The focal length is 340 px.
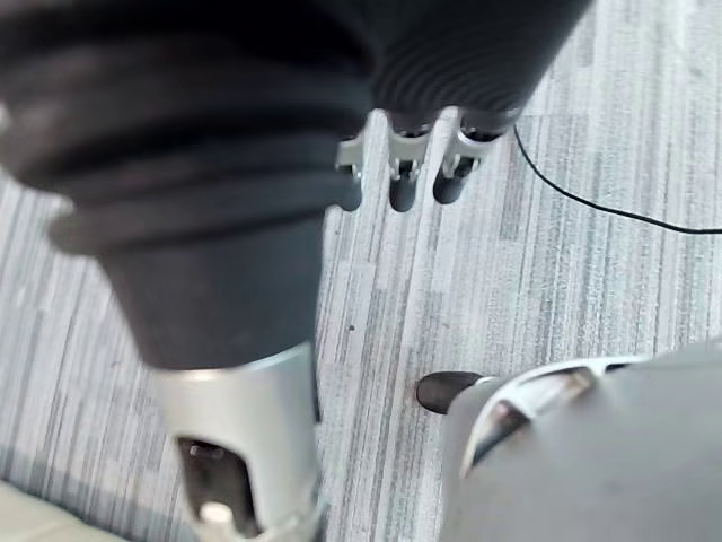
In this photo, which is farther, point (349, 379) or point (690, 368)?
point (349, 379)

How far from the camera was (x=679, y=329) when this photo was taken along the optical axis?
453 millimetres

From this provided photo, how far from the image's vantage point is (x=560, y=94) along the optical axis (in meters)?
0.56

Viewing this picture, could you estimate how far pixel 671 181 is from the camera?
1.596 ft

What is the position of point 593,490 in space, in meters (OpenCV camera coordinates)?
(0.076, 0.065, 0.106)

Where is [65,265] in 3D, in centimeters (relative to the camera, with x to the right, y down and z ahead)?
(-71.8, -4.6, 84.7)

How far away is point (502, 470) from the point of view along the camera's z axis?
137 millimetres

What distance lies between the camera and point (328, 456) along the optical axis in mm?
556

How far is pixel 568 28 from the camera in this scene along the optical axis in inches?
2.48

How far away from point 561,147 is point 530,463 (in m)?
0.57

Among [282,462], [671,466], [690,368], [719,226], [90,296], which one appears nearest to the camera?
[282,462]

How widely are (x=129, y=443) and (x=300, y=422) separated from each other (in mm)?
818

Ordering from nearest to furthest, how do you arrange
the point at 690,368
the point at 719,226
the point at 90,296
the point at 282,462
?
the point at 282,462 → the point at 690,368 → the point at 719,226 → the point at 90,296

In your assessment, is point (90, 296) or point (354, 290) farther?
point (90, 296)

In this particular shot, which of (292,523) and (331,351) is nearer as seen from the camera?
(292,523)

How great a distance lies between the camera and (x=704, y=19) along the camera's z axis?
1.670 feet

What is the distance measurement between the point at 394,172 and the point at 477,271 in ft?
1.37

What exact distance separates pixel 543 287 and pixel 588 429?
433 mm

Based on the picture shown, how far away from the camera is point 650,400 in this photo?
0.409 feet

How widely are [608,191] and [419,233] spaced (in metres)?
0.29

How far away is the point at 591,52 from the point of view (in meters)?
0.56

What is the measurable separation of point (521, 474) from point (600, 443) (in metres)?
0.03

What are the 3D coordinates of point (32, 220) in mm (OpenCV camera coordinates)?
(-883, -175, 926)
